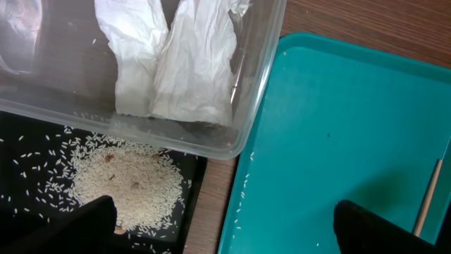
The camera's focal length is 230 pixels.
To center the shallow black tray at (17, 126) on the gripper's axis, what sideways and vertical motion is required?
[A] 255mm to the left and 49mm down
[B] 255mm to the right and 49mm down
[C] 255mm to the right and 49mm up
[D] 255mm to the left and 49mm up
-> A
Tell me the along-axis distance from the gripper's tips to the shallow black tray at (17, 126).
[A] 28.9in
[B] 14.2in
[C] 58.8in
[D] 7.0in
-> D
